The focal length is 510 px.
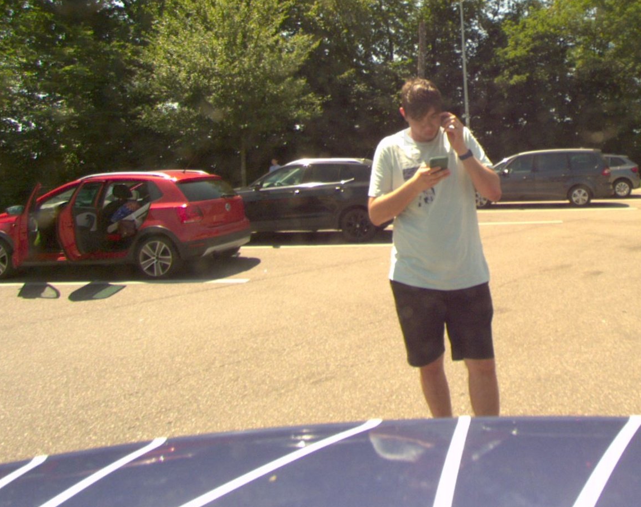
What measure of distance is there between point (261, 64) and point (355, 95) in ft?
19.0

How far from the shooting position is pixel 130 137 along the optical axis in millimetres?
22575

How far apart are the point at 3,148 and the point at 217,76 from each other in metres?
13.7

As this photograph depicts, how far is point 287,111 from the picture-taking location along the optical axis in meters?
16.9

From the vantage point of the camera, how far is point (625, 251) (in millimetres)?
7593

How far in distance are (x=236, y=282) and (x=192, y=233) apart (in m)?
0.92

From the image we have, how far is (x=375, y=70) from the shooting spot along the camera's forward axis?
2386cm

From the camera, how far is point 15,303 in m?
7.99

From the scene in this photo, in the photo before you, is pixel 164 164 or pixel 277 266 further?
pixel 164 164

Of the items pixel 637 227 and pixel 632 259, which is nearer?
pixel 632 259

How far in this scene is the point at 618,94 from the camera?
26423 mm

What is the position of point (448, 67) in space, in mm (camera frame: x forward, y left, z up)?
(27797, -7349, 10700)

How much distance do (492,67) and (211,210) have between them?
21.1 m

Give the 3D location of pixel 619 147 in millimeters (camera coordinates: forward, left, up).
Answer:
(25803, -17206, 5782)

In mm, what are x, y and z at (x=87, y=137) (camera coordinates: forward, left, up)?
(22129, 8401, 4572)

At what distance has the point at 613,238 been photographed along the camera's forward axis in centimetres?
874

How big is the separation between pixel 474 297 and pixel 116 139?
22614mm

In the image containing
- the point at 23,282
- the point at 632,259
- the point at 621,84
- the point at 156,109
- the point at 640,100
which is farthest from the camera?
the point at 621,84

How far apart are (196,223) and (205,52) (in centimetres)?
1162

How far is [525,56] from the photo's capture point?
22855mm

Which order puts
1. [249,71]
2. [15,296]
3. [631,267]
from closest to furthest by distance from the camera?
[631,267], [15,296], [249,71]

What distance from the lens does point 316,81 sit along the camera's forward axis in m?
23.9

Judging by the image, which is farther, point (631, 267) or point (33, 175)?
point (33, 175)
